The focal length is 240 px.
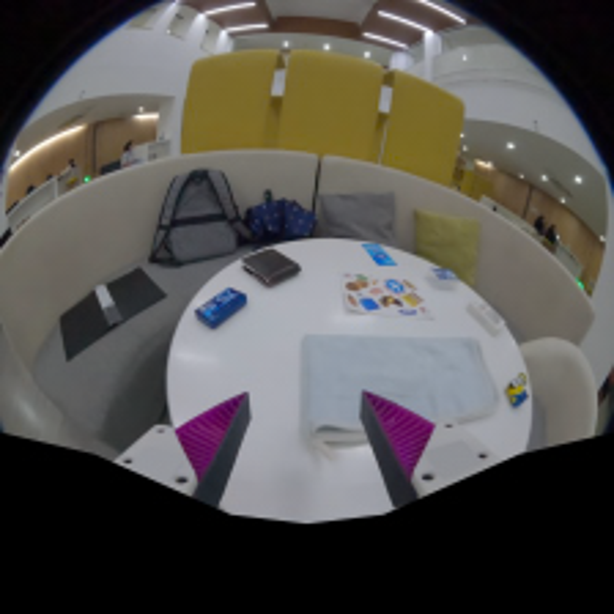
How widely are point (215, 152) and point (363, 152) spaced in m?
0.850

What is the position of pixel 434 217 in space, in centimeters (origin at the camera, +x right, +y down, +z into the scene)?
(69.9, -48.5, 112.3)

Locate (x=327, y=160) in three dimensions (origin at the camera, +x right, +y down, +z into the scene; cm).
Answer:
(11.2, -81.1, 115.7)

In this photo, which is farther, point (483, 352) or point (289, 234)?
point (289, 234)

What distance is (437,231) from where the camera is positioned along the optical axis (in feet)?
3.707

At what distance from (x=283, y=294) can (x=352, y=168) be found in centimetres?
103.5

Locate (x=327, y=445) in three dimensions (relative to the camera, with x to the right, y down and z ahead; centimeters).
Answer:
(2.6, 18.1, 27.4)

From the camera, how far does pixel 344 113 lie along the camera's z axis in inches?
40.68

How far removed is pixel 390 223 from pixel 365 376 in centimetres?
106.0

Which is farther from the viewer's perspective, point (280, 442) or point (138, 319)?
point (138, 319)

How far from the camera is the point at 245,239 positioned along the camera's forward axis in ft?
3.618

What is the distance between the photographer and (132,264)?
0.930m

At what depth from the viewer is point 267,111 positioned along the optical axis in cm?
102.5

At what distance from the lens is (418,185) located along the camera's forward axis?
3.737 feet

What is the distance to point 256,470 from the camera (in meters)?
0.237

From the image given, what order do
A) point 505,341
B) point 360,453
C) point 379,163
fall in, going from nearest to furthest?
1. point 360,453
2. point 505,341
3. point 379,163

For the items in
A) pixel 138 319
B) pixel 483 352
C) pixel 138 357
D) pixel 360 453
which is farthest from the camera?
pixel 138 319

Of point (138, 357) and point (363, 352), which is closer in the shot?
point (363, 352)

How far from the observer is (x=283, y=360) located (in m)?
0.377

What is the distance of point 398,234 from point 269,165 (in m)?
0.827

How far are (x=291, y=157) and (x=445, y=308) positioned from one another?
42.55 inches

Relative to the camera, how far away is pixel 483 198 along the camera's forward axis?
463.8 centimetres

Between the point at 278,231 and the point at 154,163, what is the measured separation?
74.8cm
